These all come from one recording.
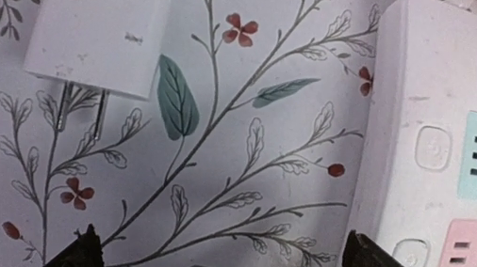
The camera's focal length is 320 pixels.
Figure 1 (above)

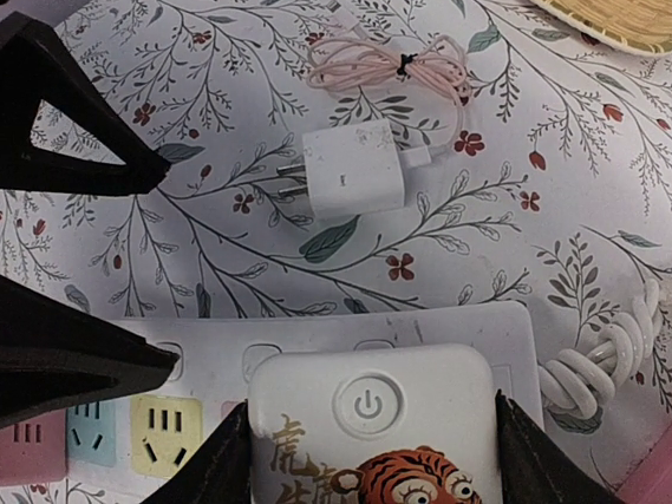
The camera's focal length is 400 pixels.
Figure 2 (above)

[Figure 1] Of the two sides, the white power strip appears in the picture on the right.
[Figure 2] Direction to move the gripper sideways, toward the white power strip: left.
